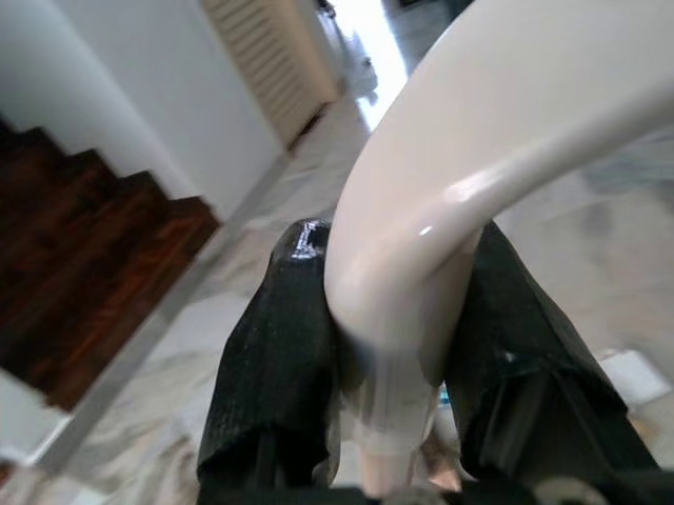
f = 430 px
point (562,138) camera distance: 0.075 meters
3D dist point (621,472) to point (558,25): 0.082 meters
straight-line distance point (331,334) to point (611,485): 0.063 meters
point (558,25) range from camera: 0.073 meters
